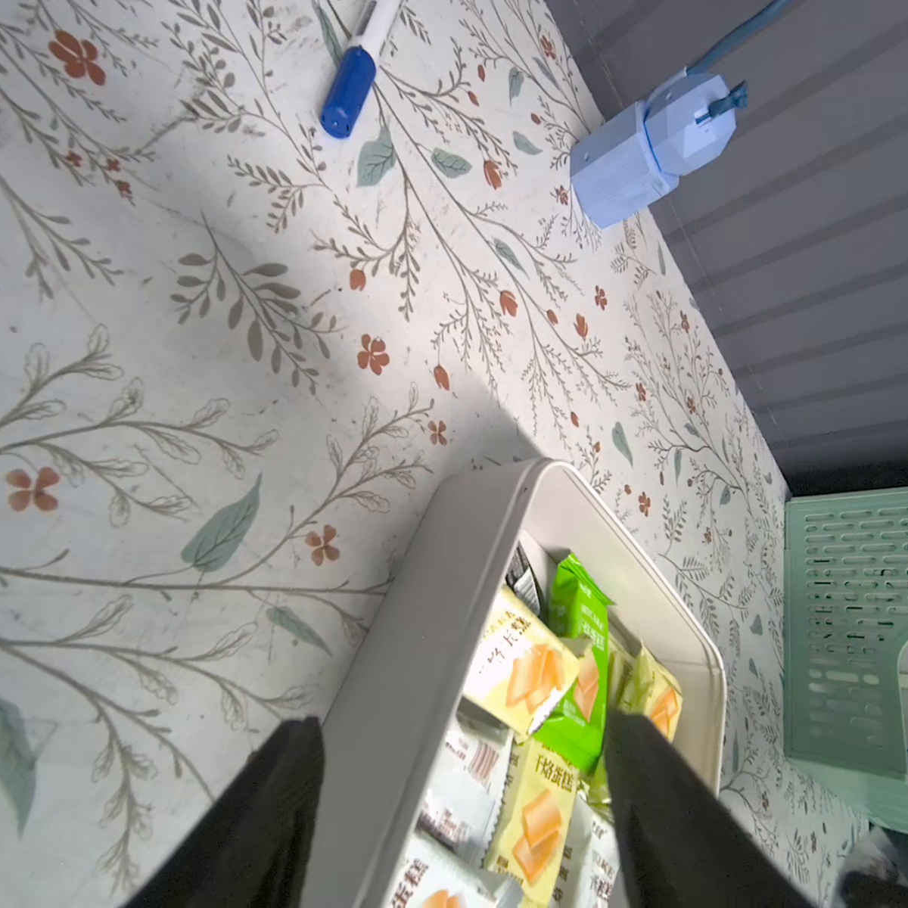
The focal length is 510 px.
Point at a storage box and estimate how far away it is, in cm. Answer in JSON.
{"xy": [395, 701], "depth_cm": 16.5}
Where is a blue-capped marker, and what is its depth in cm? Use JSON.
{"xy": [355, 77], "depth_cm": 21.9}
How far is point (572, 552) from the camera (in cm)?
26.5
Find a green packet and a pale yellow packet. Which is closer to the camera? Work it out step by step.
Green packet: at (572, 732), depth: about 23.5 cm
Pale yellow packet: at (521, 670), depth: about 20.9 cm
Compare the depths: 20.9 < 23.5
Closer to the camera: pale yellow packet
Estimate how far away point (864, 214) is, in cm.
42.0
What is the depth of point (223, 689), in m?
0.160
